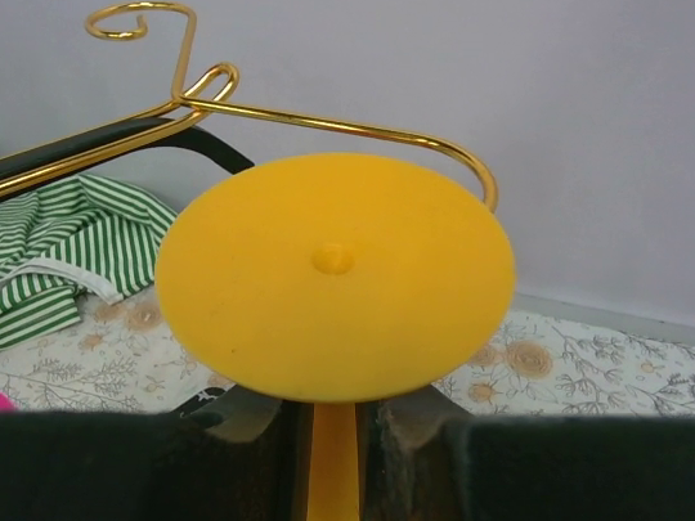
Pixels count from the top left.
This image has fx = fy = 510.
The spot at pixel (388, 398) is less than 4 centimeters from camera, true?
no

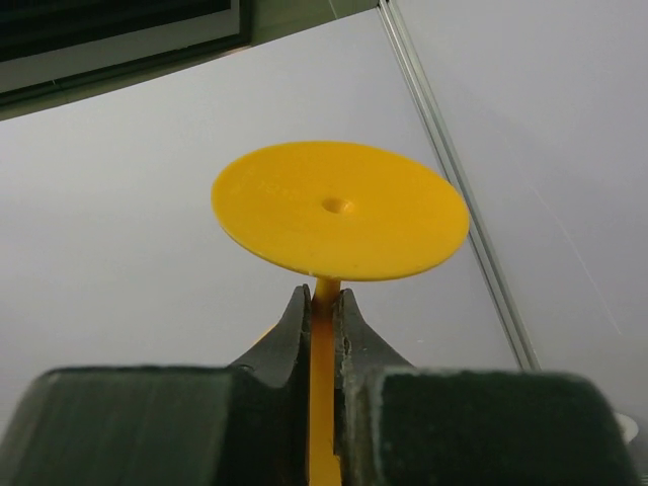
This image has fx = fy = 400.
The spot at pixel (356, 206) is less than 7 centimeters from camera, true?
no

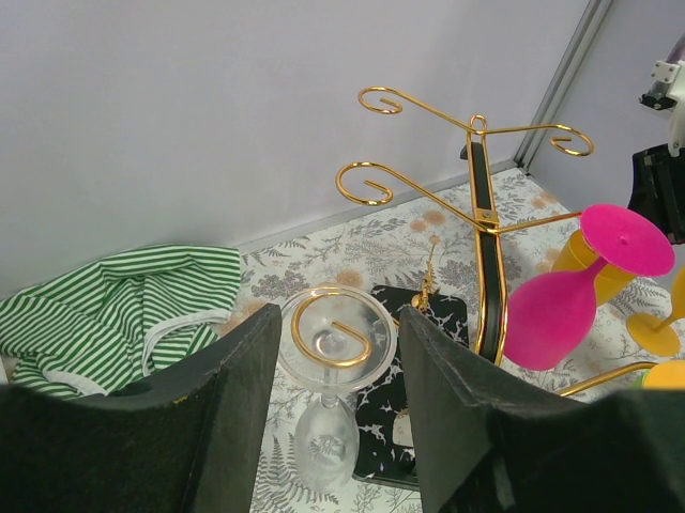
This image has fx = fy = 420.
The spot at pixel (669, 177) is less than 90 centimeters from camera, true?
yes

